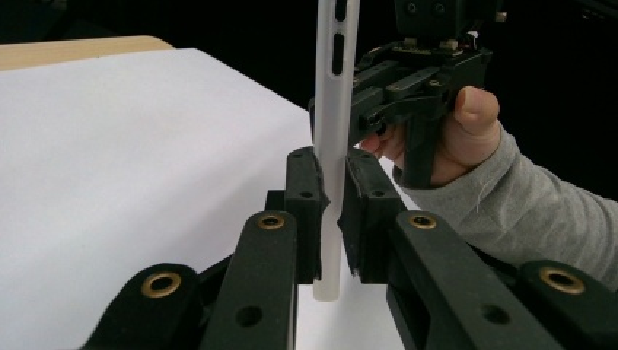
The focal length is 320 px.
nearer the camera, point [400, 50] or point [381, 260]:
Point [381, 260].
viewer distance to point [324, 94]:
9.5 cm.
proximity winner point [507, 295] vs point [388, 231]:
Point [507, 295].
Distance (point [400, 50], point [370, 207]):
19.0 cm.
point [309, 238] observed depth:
8.3 cm.
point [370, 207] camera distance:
8.1 cm.
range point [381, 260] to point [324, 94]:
5.1 cm.
